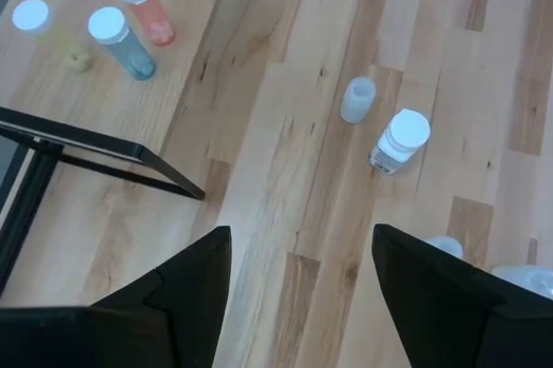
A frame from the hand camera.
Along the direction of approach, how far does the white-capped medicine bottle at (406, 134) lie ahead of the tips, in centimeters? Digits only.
23.7
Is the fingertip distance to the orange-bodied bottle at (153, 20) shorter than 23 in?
yes
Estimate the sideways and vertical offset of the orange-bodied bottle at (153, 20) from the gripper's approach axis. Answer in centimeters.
left by 10.7, up by 8.5
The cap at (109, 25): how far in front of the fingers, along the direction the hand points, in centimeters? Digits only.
16.7
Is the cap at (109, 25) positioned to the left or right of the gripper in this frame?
left
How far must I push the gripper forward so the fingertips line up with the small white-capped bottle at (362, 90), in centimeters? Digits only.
29.2
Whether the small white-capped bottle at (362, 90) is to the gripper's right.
yes
